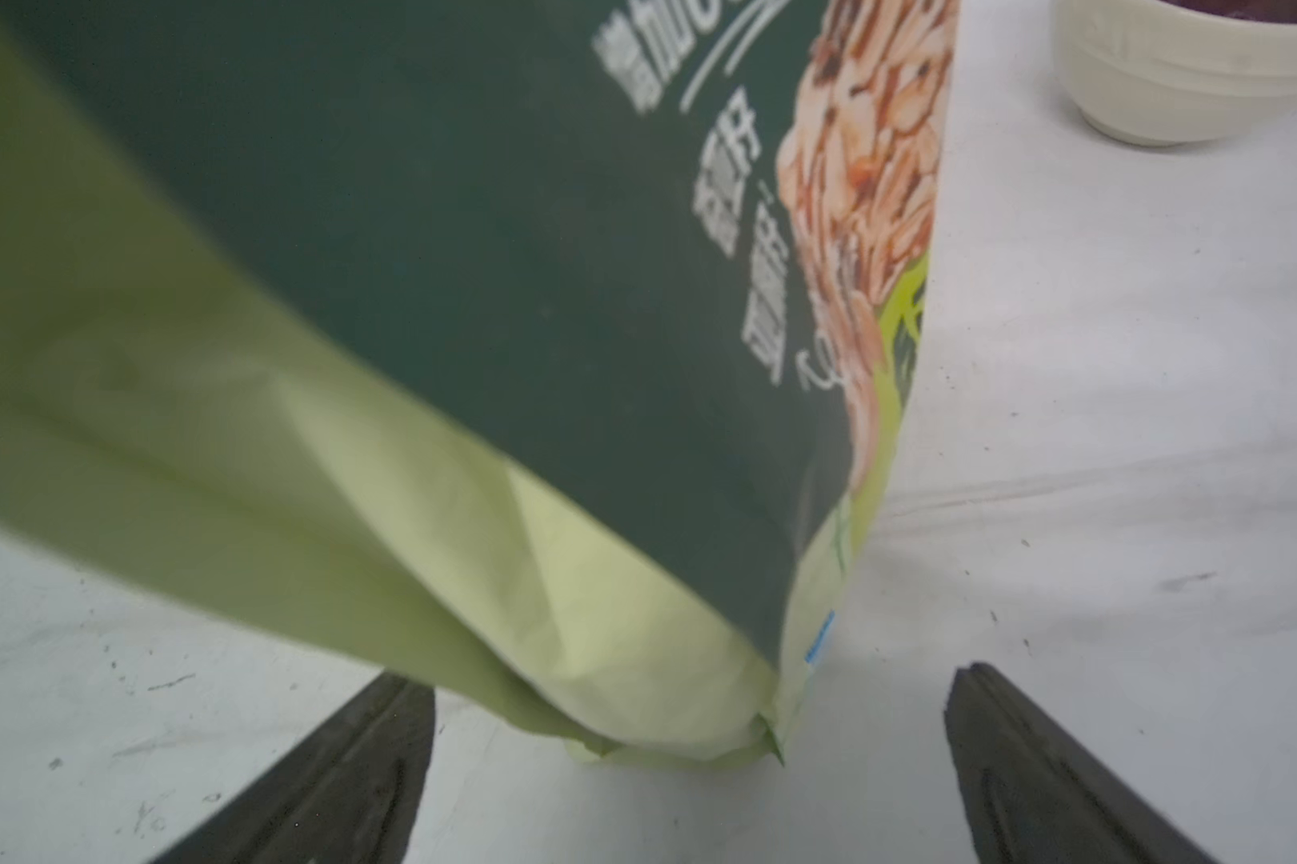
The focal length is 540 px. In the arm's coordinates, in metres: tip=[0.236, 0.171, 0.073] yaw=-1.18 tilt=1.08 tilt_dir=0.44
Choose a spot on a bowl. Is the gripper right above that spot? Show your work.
Bowl: pixel (1170, 75)
Going straight down, the gripper lands at: (715, 725)
Error right in the picture ≈ 0.175 m
Error up in the picture ≈ 0.191 m
Picture right, in the arm's axes = (cos(yaw), sin(yaw)) = (cos(-1.18), sin(-1.18)) = (0.381, -0.925)
Picture up, in the arm's axes = (-sin(yaw), cos(yaw)) = (0.925, 0.381)
Move = error right * picture right + error up * picture up = 0.175 * (0.381, -0.925) + 0.191 * (0.925, 0.381) = (0.243, -0.089) m
Target = tip + move = (0.236, 0.171) + (0.243, -0.089) = (0.479, 0.082) m
Distance to move = sqrt(0.243^2 + (-0.089)^2) = 0.259 m
Lined up (within 0.02 m)? 0.259 >= 0.02, so no
